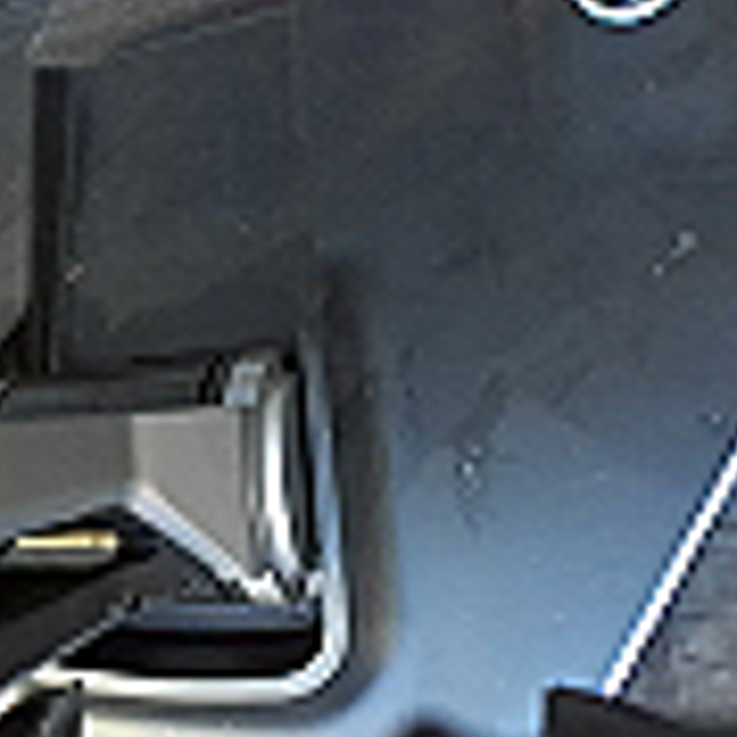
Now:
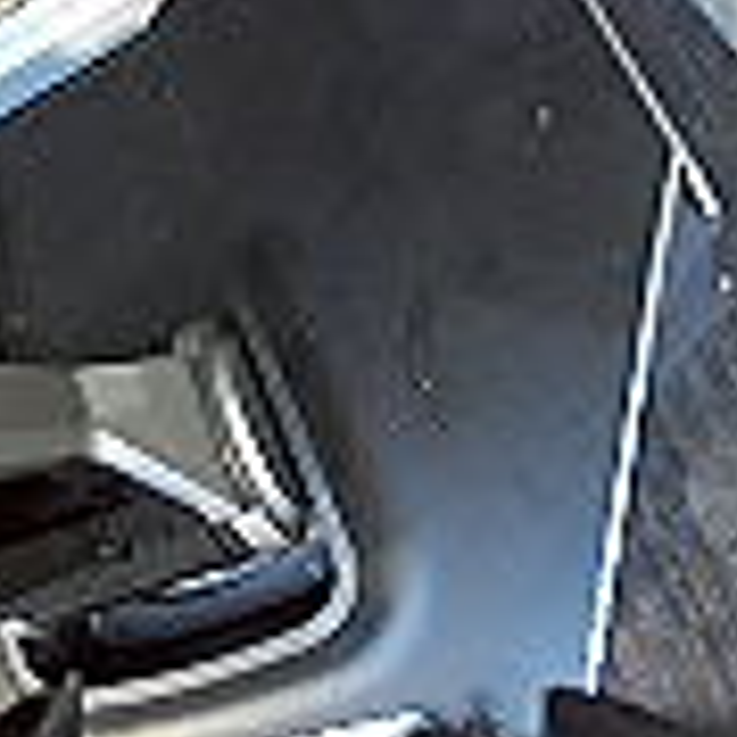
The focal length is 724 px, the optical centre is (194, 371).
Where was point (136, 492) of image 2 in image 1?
[163, 546]
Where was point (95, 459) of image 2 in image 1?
[131, 511]
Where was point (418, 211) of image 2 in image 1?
[519, 298]
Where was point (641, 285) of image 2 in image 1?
[727, 452]
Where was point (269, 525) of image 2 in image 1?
[274, 588]
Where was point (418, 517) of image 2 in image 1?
[420, 606]
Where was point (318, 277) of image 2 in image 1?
[394, 333]
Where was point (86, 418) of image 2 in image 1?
[133, 472]
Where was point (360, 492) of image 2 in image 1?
[371, 567]
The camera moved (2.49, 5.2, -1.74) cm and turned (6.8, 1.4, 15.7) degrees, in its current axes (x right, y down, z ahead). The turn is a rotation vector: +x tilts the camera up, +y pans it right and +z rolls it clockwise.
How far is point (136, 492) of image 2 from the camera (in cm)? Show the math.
In image 1: (163, 546)
Lens distortion: small
Without the rotation = (163, 546) rotated by (-6.8, -1.4, -15.7) degrees = (206, 644)
Shift in y = 644 − 492 = 152 px
Pixels from centre = 644 − 371 = 273 px
Depth = (focal length × move down − pixels from centre × move ahead) / shift = (724 × 5.2 − 273 × (-1.74)) / 152 = (3764.8 − (-475.02)) / 152 = 4239.82 / 152 = 27.9 cm
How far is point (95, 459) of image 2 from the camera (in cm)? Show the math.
In image 1: (131, 511)
Lens distortion: small
Without the rotation = (131, 511) rotated by (-6.8, -1.4, -15.7) degrees = (165, 617)
Shift in y = 617 − 459 = 158 px
Pixels from centre = 617 − 371 = 246 px
Depth = (focal length × move down − pixels from centre × move ahead) / shift = (724 × 5.2 − 246 × (-1.74)) / 158 = (3764.8 − (-428.04)) / 158 = 4192.84 / 158 = 26.5 cm
